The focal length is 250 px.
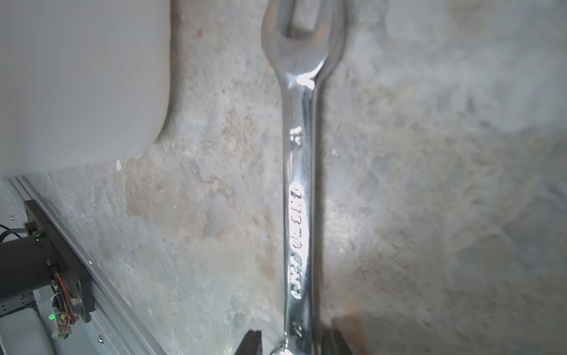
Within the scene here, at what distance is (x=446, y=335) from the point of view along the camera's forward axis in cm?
6.6

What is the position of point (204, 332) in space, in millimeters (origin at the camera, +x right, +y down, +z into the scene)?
(-50, 93, 155)

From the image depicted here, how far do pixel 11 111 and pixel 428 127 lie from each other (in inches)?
4.79

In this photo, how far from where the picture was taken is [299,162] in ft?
0.27

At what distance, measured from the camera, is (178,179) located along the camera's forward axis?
14.2 cm

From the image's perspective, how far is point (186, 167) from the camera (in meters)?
0.13

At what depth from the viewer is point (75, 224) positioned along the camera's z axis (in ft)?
0.97

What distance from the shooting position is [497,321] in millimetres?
59

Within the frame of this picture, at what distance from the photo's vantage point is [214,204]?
0.12m

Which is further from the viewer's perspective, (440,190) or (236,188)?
(236,188)

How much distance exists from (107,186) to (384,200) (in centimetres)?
22.4

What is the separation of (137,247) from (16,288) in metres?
0.23

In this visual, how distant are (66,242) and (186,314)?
0.26 m

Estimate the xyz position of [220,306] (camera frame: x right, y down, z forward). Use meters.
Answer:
(-0.036, 0.069, 0.138)

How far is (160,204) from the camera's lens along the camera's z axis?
0.16 meters

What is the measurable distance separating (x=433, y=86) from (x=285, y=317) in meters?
0.09

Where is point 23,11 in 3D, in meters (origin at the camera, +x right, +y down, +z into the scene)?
(-0.072, -0.043, 0.075)

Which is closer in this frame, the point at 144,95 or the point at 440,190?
the point at 440,190

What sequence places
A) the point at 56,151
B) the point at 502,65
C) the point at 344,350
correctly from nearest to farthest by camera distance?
the point at 502,65
the point at 344,350
the point at 56,151

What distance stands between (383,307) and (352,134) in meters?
0.05

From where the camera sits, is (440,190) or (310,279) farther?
(310,279)

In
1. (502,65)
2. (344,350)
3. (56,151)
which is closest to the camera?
(502,65)

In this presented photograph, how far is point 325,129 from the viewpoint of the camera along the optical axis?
8.0 centimetres
